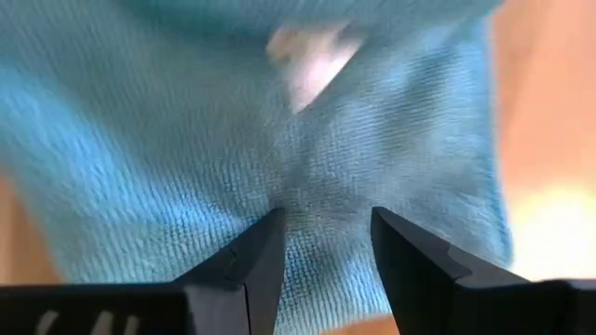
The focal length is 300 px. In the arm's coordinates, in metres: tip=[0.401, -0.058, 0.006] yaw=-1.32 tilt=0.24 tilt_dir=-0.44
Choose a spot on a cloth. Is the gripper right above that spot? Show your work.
Cloth: at (158, 145)
Where the gripper would land: (326, 213)
Gap right in the image ≈ -0.059 m
Gap up in the image ≈ 0.028 m
Image right, in the arm's axes = (cos(yaw), sin(yaw)) = (cos(-1.32), sin(-1.32)) = (0.248, -0.969)
Image up, in the arm's axes = (-sin(yaw), cos(yaw)) = (0.969, 0.248)
Move = gap right * image right + gap up * image up = -0.059 * (0.248, -0.969) + 0.028 * (0.969, 0.248) = (0.013, 0.064) m
Goal = tip + move = (0.401, -0.058) + (0.013, 0.064) = (0.414, 0.006) m
Length of the move = sqrt(0.013^2 + 0.064^2) = 0.065 m
Lined up (within 0.02 m)? 0.065 >= 0.02, so no
